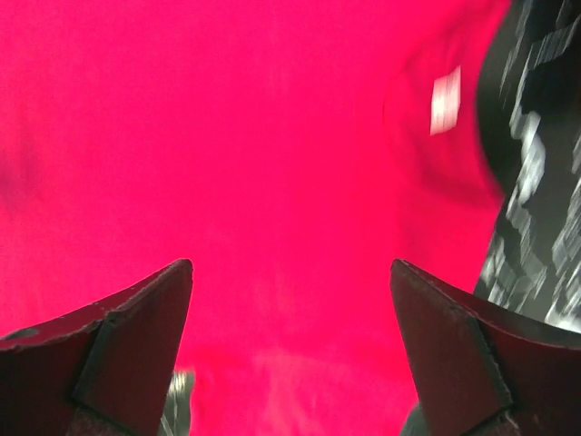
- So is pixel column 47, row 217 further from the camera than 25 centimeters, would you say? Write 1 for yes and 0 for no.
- 1
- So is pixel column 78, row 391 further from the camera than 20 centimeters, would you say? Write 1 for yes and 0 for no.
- 0
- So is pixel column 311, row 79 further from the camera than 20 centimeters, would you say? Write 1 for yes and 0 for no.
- 1
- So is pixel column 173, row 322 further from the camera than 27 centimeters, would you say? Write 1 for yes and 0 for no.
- 0
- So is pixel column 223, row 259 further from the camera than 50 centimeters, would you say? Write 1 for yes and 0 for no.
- 0
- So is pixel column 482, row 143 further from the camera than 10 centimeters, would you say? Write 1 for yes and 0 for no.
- 1
